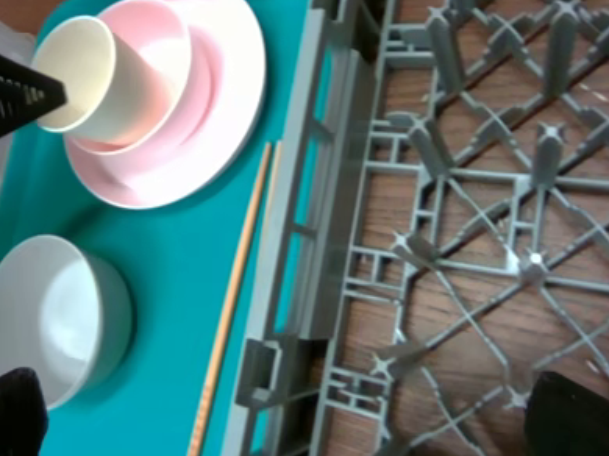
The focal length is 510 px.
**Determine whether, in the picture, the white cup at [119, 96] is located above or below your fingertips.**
above

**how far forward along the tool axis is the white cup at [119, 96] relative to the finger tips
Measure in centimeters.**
23.9

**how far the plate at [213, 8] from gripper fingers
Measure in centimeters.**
33.9

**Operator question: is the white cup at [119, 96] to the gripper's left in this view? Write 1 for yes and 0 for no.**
1

